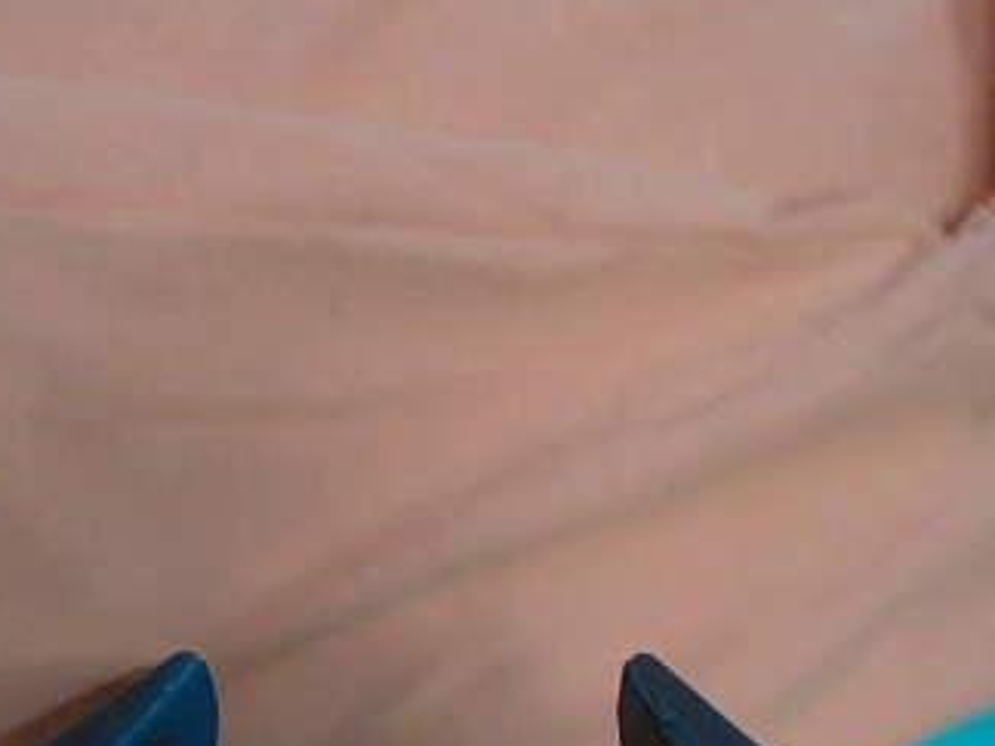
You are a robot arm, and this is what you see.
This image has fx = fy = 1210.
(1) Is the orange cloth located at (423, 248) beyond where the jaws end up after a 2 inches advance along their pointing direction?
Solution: Yes.
